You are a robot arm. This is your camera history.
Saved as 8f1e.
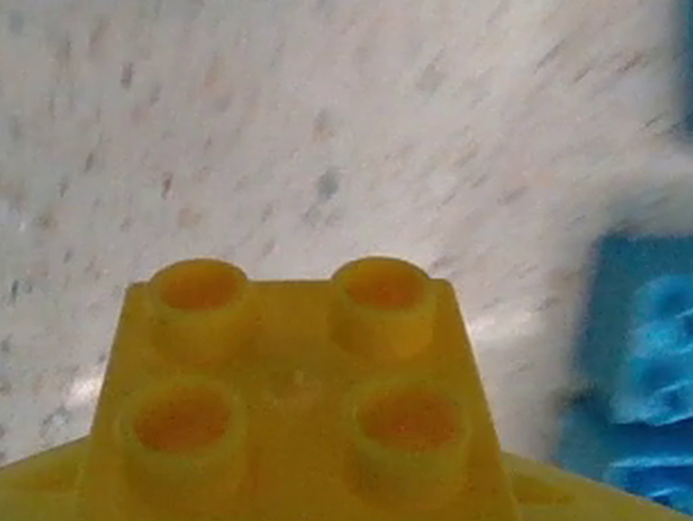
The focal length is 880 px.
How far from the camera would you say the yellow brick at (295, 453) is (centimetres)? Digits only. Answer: 7.2
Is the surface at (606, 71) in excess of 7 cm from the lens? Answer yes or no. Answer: Yes
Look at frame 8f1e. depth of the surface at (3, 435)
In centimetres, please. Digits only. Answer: 16.9
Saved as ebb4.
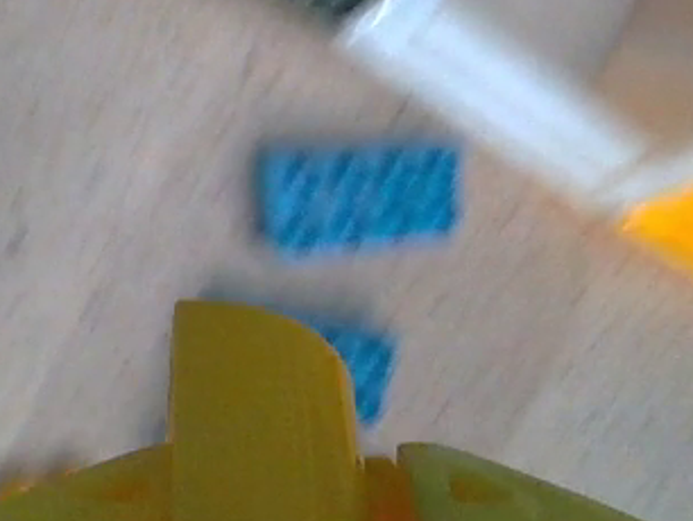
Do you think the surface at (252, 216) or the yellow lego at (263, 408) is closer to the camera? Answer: yellow lego at (263, 408)
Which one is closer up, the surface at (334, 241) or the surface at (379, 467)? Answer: surface at (379, 467)
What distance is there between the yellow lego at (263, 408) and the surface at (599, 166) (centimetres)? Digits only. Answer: 21.9
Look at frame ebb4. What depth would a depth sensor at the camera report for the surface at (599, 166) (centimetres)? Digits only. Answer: 28.2
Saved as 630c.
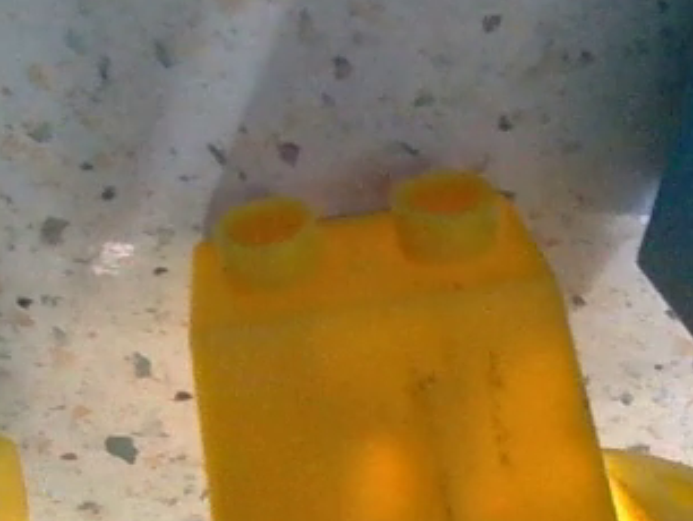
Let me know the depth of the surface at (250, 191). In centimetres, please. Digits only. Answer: 8.5
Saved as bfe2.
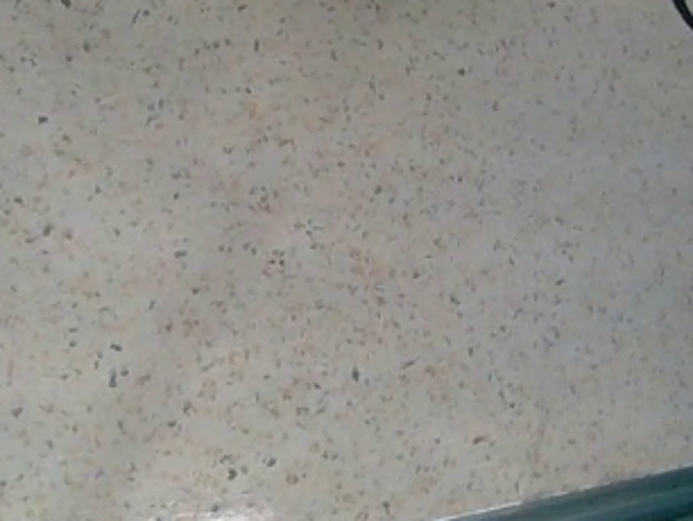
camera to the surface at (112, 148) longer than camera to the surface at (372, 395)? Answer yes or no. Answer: No
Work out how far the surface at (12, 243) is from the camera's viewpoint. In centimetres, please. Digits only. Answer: 26.8
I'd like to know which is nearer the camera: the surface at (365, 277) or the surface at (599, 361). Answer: surface at (365, 277)
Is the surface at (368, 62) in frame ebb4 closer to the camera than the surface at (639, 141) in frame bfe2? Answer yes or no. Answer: Yes
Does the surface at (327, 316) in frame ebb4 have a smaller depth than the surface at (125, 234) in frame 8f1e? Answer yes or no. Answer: No
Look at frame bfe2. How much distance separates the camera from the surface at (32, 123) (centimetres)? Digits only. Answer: 27.0
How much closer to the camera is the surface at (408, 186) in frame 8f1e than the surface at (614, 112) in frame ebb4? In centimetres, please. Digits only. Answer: 13.7
